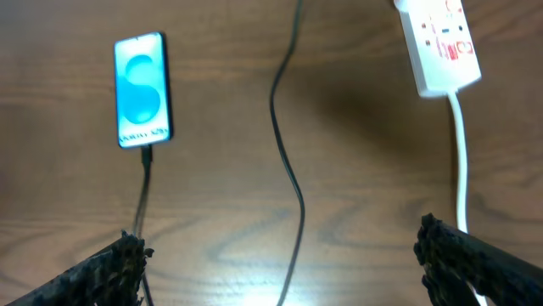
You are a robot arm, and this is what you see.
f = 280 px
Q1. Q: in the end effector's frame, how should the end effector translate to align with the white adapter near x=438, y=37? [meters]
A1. right 0.194 m / up 0.060 m

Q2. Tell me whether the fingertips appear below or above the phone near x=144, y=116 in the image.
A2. below

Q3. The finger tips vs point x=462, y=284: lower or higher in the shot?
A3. higher

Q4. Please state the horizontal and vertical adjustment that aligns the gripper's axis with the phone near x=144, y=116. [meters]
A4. left 0.166 m / down 0.037 m

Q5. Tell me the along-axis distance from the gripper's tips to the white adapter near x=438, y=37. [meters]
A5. 0.272 m

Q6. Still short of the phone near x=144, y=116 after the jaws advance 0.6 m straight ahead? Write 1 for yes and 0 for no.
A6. 0

